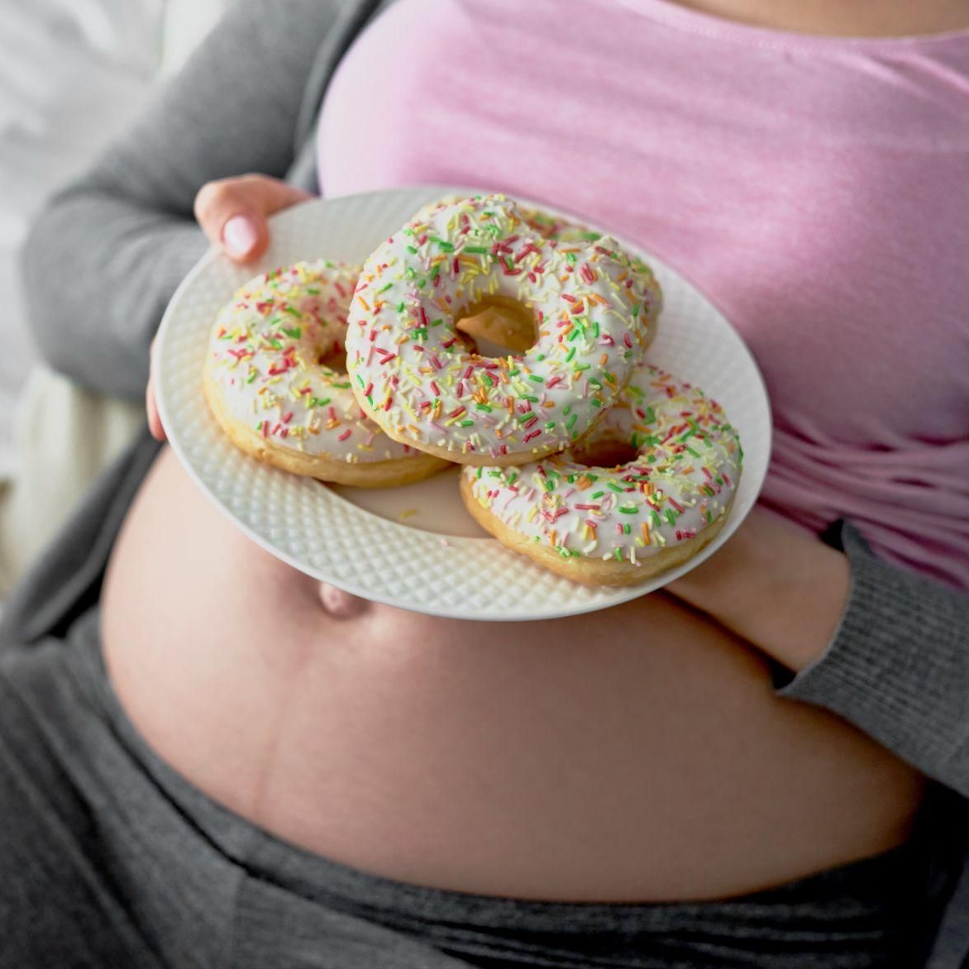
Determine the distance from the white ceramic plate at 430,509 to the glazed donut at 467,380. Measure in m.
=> 0.053 meters.
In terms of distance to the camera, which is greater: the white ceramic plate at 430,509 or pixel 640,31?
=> Pixel 640,31.
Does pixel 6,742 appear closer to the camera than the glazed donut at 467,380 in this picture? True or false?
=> False.
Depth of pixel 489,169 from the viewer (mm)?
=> 754 millimeters.
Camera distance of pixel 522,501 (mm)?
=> 614 millimeters.
